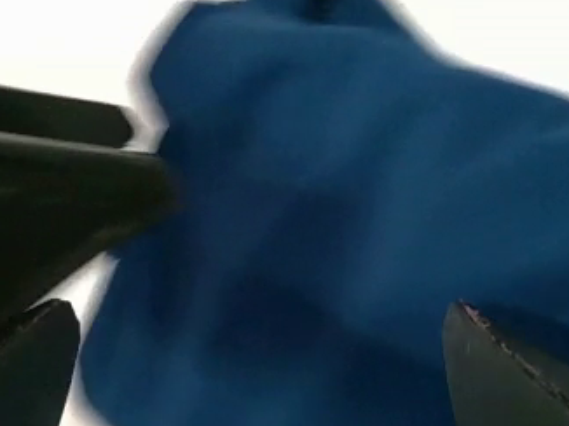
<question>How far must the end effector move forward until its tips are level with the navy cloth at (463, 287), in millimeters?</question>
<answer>21 millimeters</answer>
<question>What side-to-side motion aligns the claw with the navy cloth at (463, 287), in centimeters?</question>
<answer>5.1 centimeters to the right</answer>
